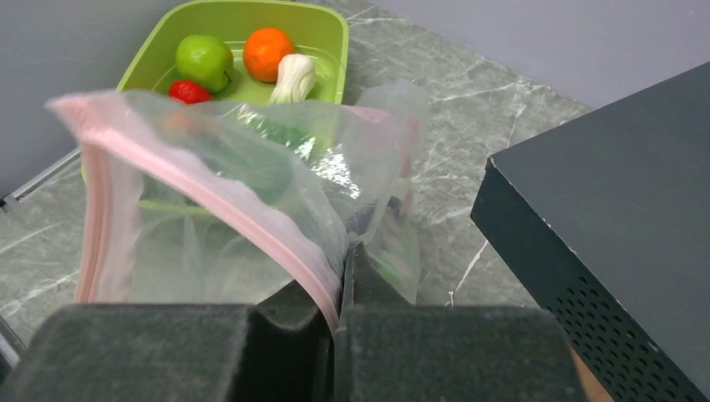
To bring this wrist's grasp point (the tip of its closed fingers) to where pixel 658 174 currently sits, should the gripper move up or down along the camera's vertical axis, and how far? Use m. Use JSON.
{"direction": "up", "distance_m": 0.028}

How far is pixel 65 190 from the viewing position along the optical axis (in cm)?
47.5

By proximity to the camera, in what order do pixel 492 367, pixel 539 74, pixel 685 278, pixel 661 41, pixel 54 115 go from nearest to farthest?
pixel 492 367 → pixel 685 278 → pixel 661 41 → pixel 54 115 → pixel 539 74

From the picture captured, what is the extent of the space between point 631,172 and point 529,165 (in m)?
0.038

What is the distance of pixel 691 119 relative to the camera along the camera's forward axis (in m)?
0.154

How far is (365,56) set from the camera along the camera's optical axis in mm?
603

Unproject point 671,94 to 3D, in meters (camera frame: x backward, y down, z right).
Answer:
(-0.164, -0.048, 0.142)

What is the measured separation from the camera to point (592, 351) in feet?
0.437

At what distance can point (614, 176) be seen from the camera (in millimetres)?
139

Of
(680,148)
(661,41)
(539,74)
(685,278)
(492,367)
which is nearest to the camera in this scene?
(492,367)

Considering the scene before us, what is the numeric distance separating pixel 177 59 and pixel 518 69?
20.56 inches

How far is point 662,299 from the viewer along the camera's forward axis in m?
0.112

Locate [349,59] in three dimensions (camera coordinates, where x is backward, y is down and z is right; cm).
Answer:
(-60.0, -23.0, -2.0)

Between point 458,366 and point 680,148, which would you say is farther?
point 680,148

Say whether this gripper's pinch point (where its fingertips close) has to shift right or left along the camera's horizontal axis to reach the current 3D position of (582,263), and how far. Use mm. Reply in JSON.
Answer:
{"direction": "right", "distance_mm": 80}

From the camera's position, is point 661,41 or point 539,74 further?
point 539,74

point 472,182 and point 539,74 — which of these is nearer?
point 472,182

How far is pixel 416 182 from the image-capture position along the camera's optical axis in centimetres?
48.5

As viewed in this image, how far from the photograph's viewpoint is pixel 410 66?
23.30 inches

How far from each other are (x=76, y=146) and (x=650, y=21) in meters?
0.797

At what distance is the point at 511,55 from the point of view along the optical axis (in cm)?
58.0

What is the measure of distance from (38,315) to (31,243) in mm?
96

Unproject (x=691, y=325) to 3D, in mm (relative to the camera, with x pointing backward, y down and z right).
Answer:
(-107, 38, 98)

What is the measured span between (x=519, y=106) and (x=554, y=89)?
75 mm

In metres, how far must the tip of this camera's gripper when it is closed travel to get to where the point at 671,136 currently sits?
0.143

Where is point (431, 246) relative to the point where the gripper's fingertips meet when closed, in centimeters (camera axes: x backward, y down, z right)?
(-29.2, 3.9, 9.1)
